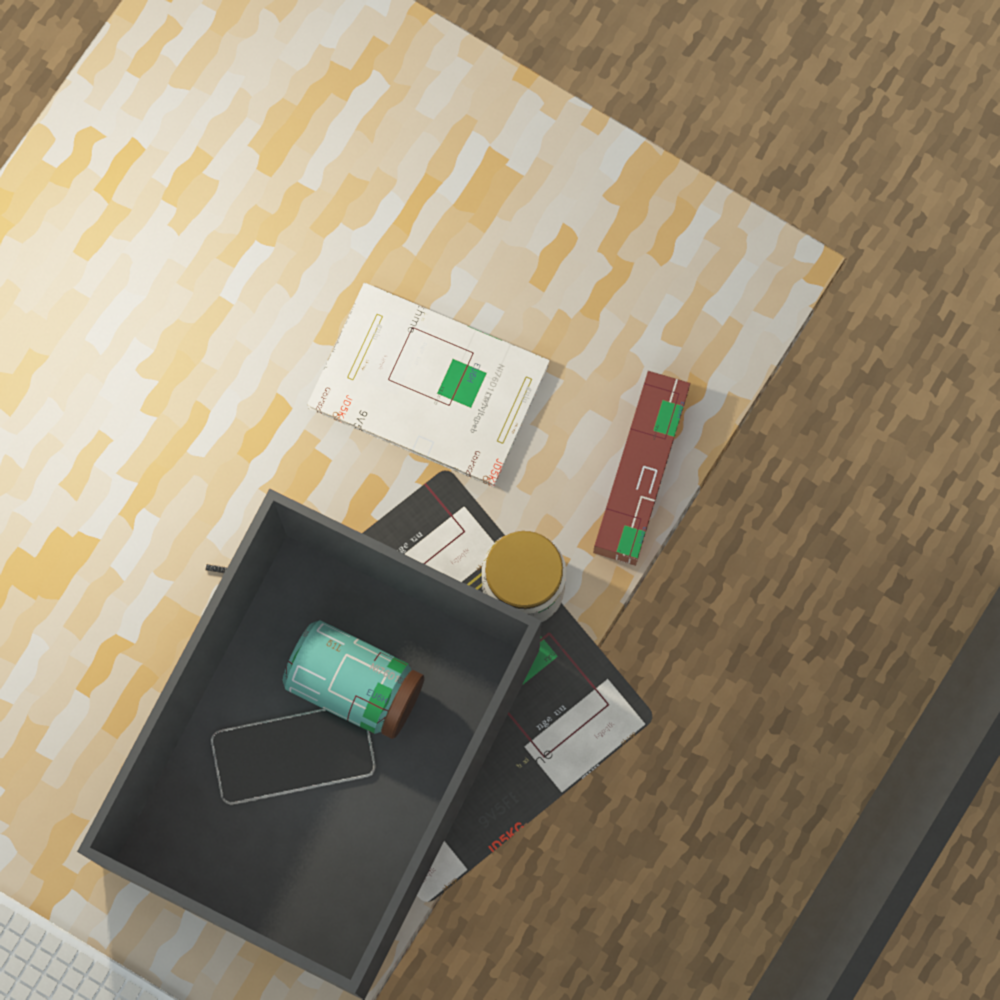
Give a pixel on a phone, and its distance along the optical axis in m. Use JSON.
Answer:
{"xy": [290, 755], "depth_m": 2.772}

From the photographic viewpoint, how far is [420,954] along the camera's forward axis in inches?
138.05

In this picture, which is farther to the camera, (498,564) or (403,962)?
(403,962)

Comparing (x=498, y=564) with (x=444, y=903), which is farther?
(x=444, y=903)

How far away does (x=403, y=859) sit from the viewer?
275.6 cm

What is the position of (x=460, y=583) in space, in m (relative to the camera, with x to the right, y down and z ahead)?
(-0.039, 0.082, 2.649)

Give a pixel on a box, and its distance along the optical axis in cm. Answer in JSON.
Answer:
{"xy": [641, 468], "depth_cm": 281.2}

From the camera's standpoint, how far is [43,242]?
2907mm

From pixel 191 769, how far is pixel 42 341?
48.9cm

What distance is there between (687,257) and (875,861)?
670mm

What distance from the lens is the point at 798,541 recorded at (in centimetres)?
362.7

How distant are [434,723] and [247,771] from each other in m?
0.198

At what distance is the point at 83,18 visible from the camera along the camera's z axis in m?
3.797

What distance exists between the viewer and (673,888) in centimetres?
352.4

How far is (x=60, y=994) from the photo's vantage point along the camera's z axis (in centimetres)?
271.3

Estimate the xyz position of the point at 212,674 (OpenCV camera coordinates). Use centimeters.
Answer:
(-29.7, 18.0, 279.2)

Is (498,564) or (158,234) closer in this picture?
(498,564)

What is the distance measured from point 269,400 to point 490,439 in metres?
0.240

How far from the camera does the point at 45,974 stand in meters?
2.721
